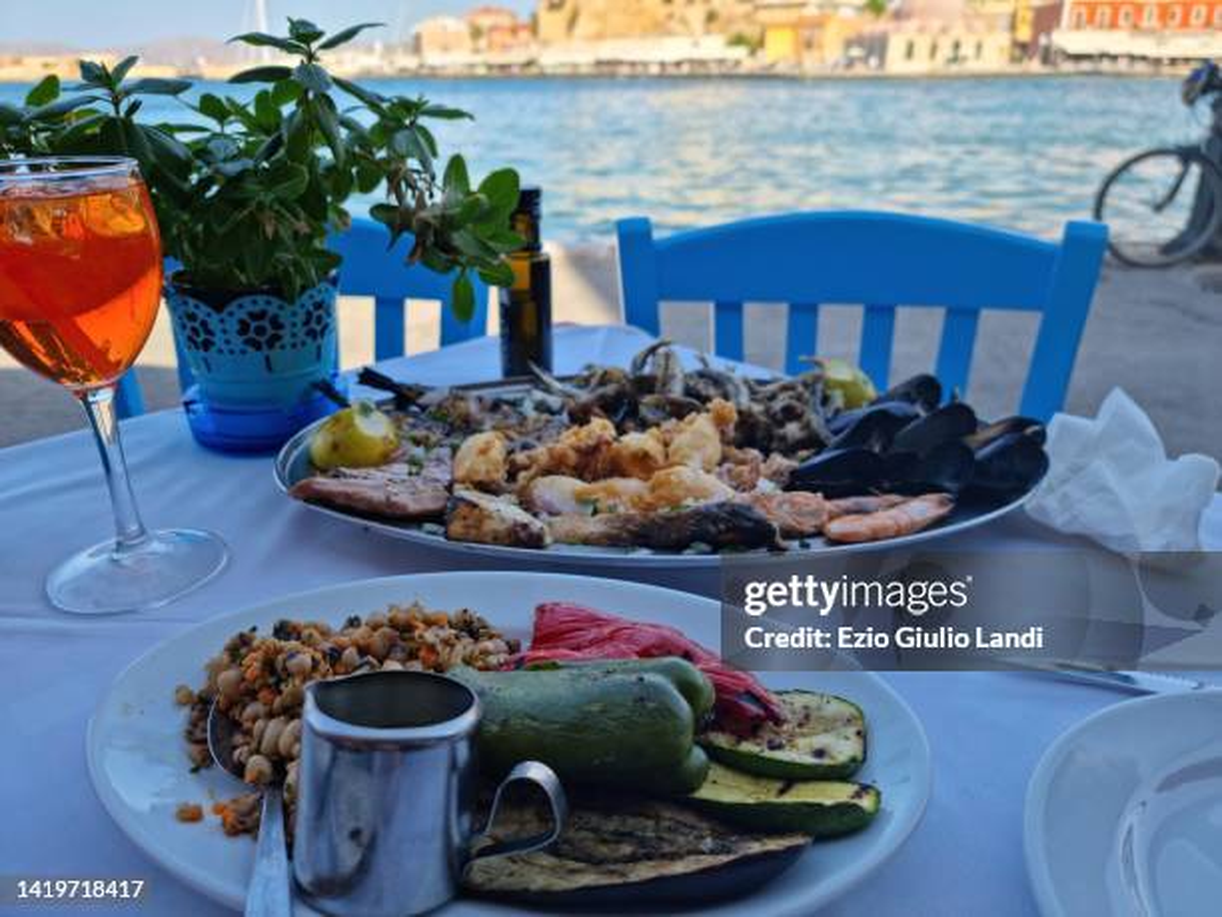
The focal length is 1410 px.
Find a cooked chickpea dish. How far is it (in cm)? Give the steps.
Position in the image: (306, 660)
Endpoints: (190, 748), (470, 612)
Size in the image = √((470 - 190)² + (748 - 612)²) = 311 px
Actual size ≈ 12.2 cm
Distance = focal length × actual size / size in the image = 1410 × 12.2 / 311 = 55.3 cm
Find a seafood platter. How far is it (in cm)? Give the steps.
Position in the image: (665, 462)
Endpoints: (276, 468), (1043, 462)
Size in the image = √((1043 - 276)² + (468 - 462)²) = 767 px
Actual size ≈ 41.3 cm
Distance = focal length × actual size / size in the image = 1410 × 41.3 / 767 = 75.9 cm
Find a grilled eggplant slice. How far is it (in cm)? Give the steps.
Position in the image: (633, 858)
Endpoints: (470, 870), (809, 842)
Size in the image = √((809 - 470)² + (870 - 842)²) = 340 px
Actual size ≈ 10.9 cm
Distance = focal length × actual size / size in the image = 1410 × 10.9 / 340 = 45.2 cm
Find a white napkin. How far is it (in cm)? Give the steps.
Position in the image: (1123, 482)
Endpoints: (1049, 452), (1201, 514)
Size in the image = √((1201 - 1049)² + (514 - 452)²) = 164 px
Actual size ≈ 8.3 cm
Distance = focal length × actual size / size in the image = 1410 × 8.3 / 164 = 71.4 cm
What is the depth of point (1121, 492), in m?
0.709
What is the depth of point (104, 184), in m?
0.623
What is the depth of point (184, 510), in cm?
77.8
